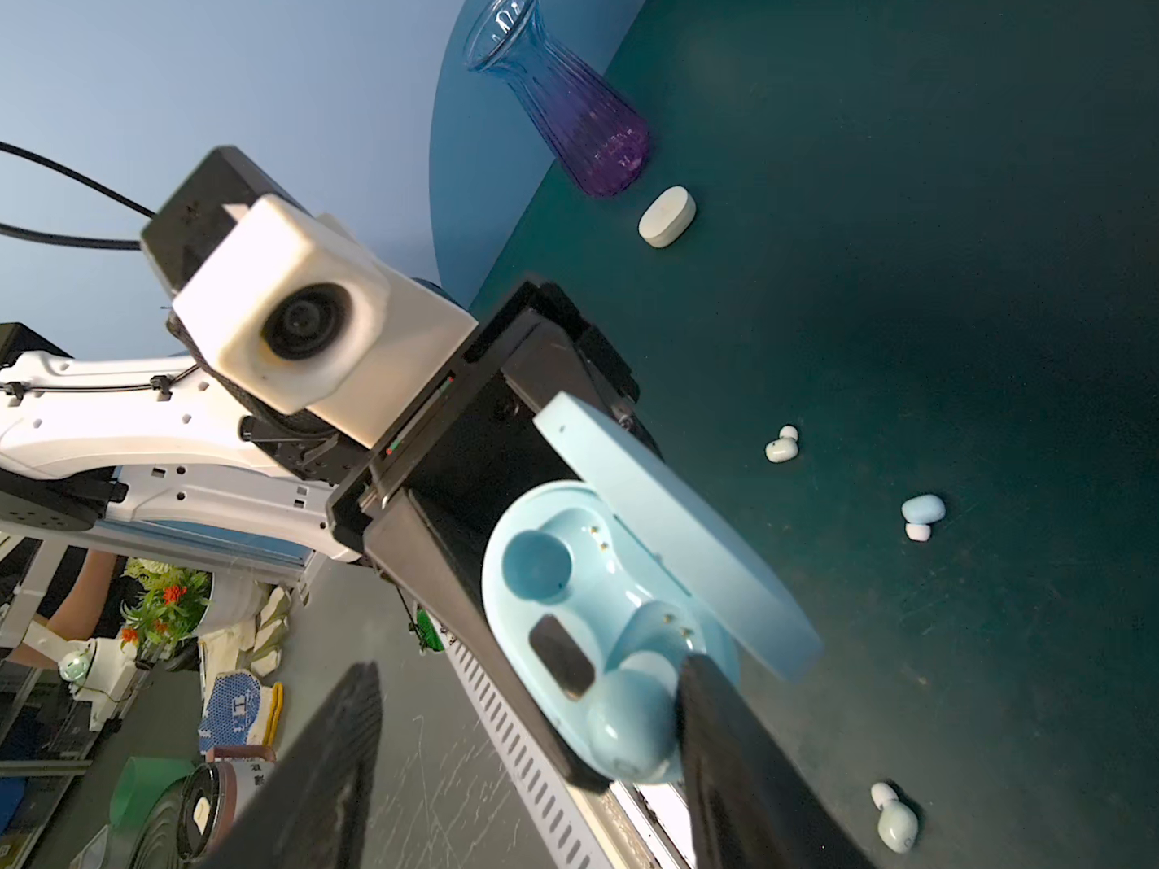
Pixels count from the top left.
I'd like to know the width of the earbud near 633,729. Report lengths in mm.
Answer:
approx. 15 mm
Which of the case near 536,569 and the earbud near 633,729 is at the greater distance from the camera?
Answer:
the case
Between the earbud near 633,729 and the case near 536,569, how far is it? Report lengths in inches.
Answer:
approx. 1.3 in
